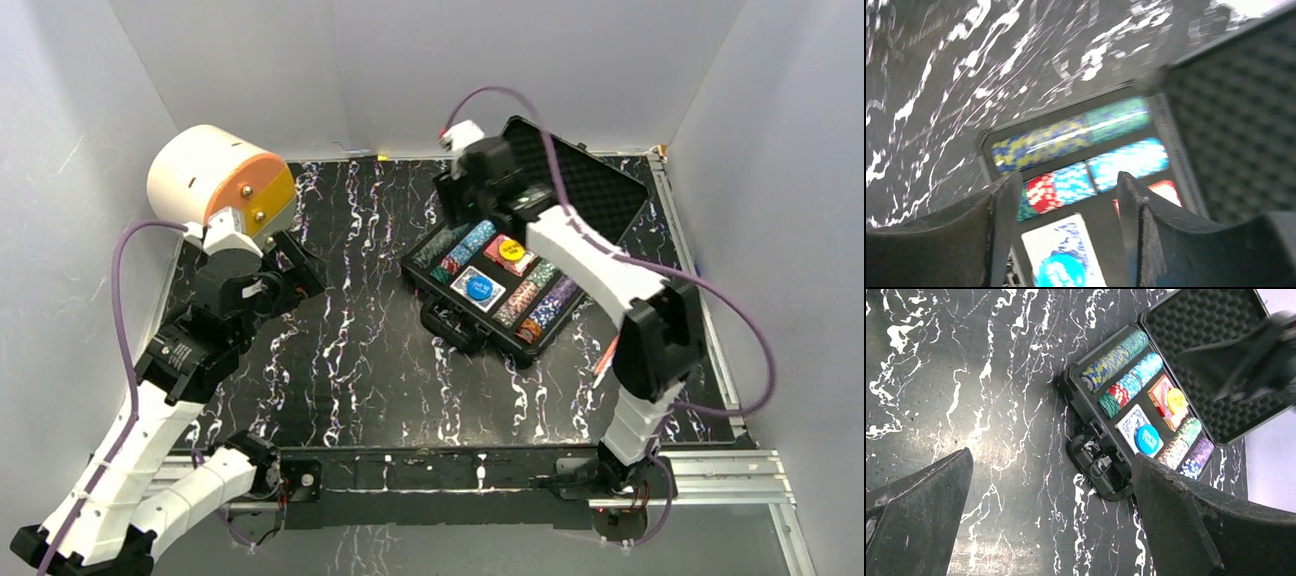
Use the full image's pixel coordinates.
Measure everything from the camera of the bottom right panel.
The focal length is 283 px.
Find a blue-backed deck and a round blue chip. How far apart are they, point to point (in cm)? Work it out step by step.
Blue-backed deck: pixel (1129, 421), depth ~ 47.8 cm
Round blue chip: pixel (1146, 439), depth ~ 46.9 cm
Offset across the image ~ 4.1 cm
Depth offset = 47.8 - 46.9 = 0.9 cm
Total distance = sqrt(offset across the image**2 + depth offset**2) = sqrt(4.1**2 + 0.9**2) = 4.2 cm
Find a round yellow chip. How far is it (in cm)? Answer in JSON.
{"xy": [1176, 400], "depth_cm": 52.3}
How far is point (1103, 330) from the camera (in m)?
0.566
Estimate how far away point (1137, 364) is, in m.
0.513
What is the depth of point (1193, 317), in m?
0.554
